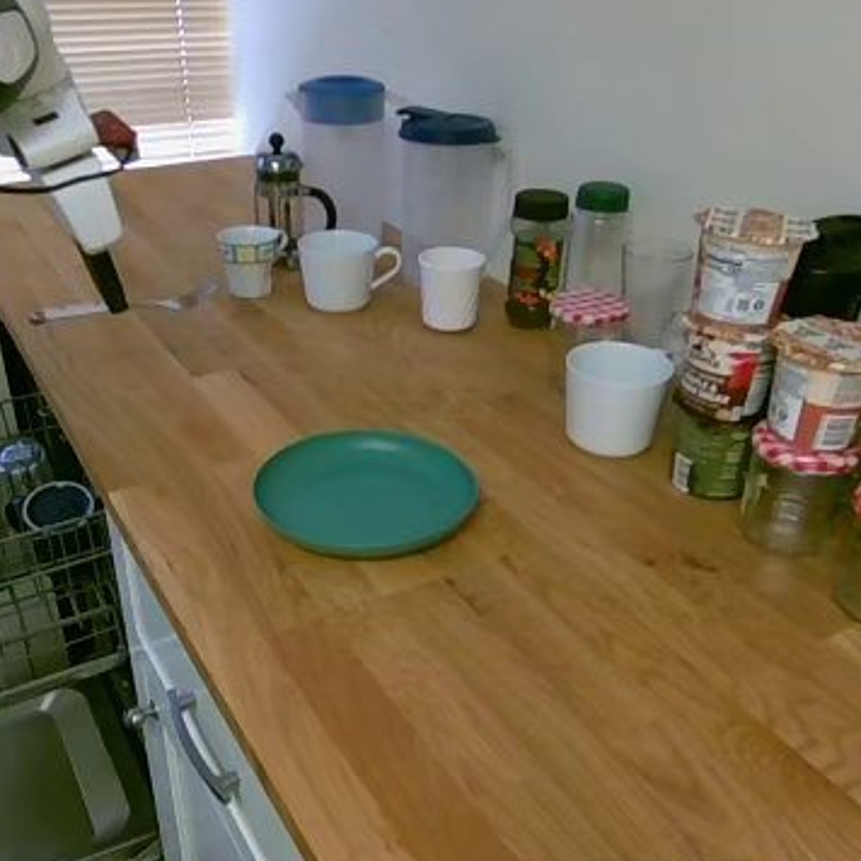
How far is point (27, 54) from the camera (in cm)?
72.6
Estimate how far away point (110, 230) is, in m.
0.81
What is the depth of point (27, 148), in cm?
76.1
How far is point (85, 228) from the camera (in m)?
0.80
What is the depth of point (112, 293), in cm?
93.5
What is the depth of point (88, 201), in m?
0.79
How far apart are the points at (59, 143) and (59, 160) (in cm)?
1.4
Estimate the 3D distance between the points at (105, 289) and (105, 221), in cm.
13.0
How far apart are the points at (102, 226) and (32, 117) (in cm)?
10.2
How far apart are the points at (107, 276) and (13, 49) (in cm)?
24.3
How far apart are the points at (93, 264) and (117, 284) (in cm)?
3.4
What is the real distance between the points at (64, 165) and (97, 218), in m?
0.05
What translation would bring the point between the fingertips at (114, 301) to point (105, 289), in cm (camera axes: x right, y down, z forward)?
-0.3, -0.6, -2.6
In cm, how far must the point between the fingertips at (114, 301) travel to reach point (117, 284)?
2.7
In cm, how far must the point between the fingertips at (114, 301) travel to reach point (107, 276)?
3.7
